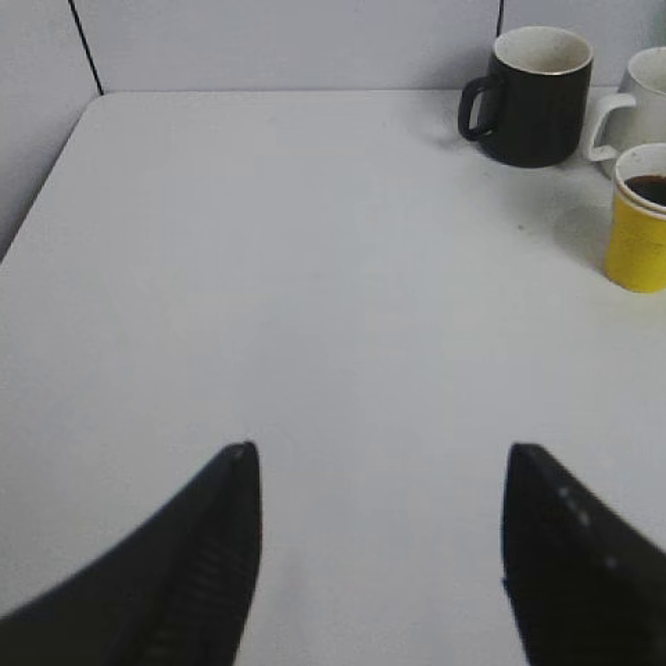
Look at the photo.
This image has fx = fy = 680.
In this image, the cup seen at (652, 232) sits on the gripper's right.
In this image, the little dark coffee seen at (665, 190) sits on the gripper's right.
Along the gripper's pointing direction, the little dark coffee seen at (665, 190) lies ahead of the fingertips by thirty-eight centimetres.
